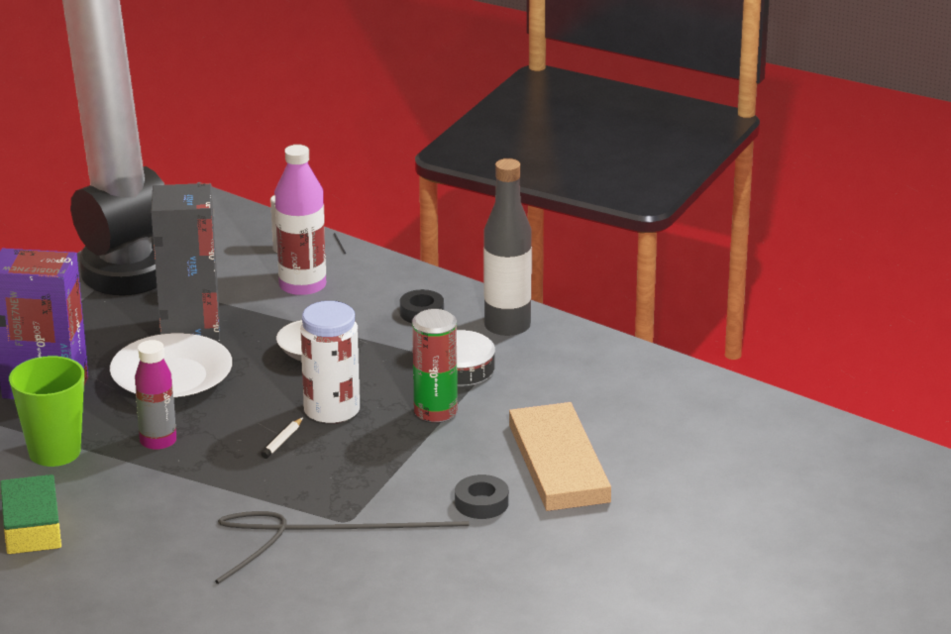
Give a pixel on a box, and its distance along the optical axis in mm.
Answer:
(560, 457), 3033 mm

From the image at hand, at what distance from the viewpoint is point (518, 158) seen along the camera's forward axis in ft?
13.34

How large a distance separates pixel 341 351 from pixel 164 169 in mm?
2026

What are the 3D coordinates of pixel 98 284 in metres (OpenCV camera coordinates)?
(-0.495, -0.042, 3.401)

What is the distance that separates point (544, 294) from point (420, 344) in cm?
154.4

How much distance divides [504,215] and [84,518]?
0.66 meters

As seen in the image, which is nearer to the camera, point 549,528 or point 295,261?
point 549,528

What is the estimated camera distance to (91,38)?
3260mm

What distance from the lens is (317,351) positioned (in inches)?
121.29

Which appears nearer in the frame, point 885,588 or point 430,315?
point 885,588

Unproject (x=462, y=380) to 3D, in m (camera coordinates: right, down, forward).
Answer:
(-0.017, 0.079, 3.200)

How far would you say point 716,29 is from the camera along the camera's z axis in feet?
13.62

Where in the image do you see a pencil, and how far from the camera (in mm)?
(280,439), 3093 mm

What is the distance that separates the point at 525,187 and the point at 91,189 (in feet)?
2.79

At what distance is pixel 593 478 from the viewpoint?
2994 millimetres

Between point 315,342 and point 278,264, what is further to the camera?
point 278,264

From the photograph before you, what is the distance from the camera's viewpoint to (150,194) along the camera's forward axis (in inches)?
133.08

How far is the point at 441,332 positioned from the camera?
3.07m

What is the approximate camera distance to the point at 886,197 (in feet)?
16.15
